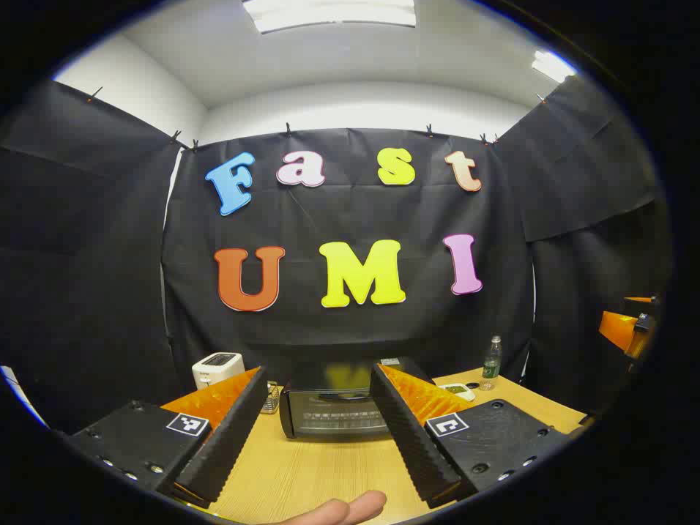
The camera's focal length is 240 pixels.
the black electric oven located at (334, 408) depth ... 39.3 cm.
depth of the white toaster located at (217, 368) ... 52.0 cm.
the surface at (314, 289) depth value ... 87.5 cm.
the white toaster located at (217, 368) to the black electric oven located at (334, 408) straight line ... 36.9 cm.
